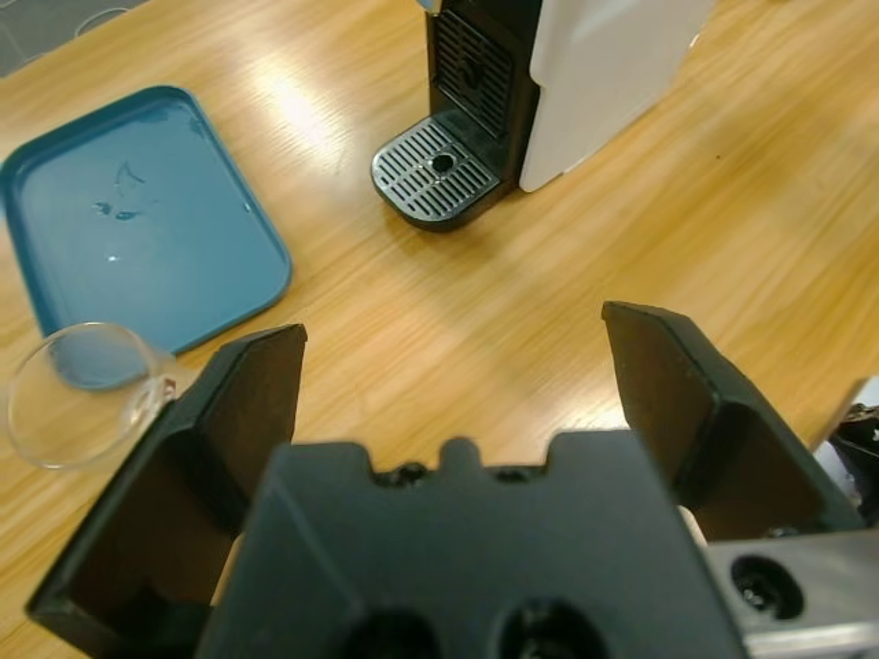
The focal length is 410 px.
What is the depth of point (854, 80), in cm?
39.8
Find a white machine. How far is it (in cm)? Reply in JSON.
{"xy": [539, 81], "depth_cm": 22.9}
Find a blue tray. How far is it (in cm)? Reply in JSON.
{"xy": [142, 232], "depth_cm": 30.7}
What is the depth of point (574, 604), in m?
0.040
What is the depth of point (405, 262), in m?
0.311
